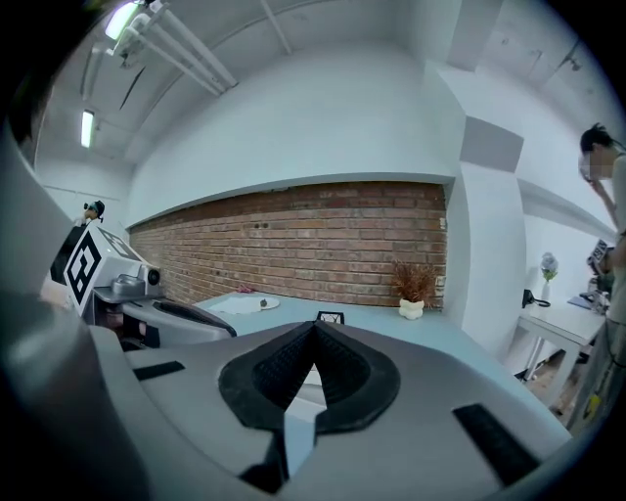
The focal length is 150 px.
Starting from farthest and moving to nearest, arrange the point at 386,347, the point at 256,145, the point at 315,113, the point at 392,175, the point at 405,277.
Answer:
the point at 256,145 → the point at 315,113 → the point at 392,175 → the point at 405,277 → the point at 386,347

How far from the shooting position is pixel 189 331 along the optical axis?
88 mm

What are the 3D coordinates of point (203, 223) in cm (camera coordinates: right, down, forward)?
(-98.9, -23.1, 110.8)

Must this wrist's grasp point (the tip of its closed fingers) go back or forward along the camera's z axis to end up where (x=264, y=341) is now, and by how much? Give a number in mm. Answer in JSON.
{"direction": "back", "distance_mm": 33}

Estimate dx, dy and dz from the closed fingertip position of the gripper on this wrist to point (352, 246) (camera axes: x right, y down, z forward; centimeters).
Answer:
(20.4, -7.3, 67.7)

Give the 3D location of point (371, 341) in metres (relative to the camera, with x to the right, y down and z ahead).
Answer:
(0.032, 0.053, 0.074)

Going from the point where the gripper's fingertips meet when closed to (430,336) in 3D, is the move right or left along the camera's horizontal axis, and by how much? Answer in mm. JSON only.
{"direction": "right", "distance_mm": 424}

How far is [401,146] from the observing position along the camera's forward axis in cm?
59.1

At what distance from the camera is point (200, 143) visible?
1.009 meters

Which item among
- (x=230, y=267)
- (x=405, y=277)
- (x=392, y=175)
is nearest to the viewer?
(x=405, y=277)

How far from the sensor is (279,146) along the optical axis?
0.763 m

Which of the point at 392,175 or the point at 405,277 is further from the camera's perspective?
the point at 392,175

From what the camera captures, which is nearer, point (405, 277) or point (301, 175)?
point (405, 277)

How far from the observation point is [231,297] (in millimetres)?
759

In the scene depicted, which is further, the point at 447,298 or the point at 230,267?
the point at 230,267

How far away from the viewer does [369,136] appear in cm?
63.2

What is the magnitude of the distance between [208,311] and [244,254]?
489 millimetres

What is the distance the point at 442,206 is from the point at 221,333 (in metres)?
0.998

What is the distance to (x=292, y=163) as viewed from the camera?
737mm

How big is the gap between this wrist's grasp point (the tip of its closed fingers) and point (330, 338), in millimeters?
26

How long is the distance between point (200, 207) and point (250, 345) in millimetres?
1549

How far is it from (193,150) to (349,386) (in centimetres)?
189.1

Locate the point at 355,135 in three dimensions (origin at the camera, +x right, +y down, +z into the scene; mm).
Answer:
(207, -603, 650)

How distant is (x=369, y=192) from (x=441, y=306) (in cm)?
75.4

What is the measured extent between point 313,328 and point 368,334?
40mm

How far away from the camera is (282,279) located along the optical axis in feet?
2.921

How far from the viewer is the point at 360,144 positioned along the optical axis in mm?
644
